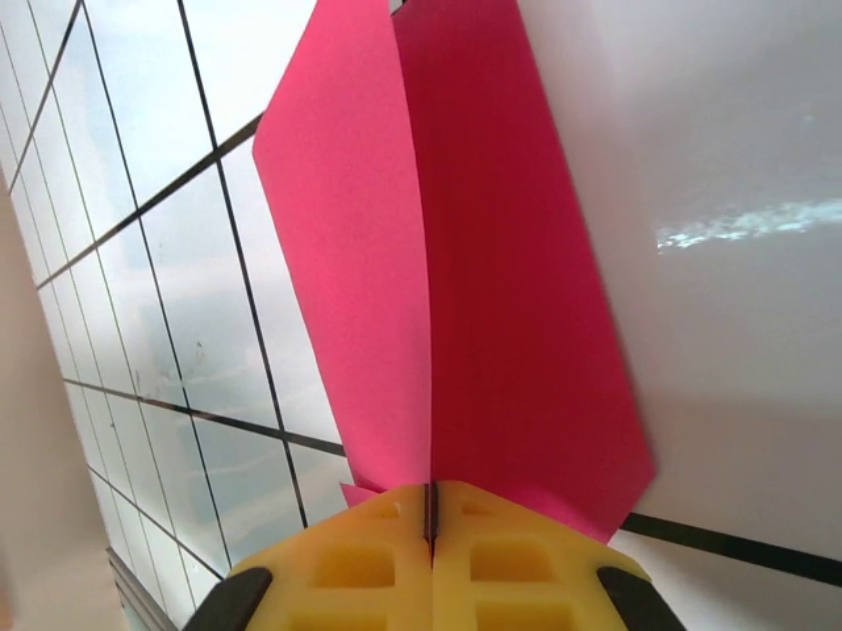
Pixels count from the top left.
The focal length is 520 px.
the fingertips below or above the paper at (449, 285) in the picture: below
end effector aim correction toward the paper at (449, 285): right by 0.4 cm, up by 3.1 cm
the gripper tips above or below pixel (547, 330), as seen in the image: below
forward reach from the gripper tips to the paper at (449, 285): 3.2 cm
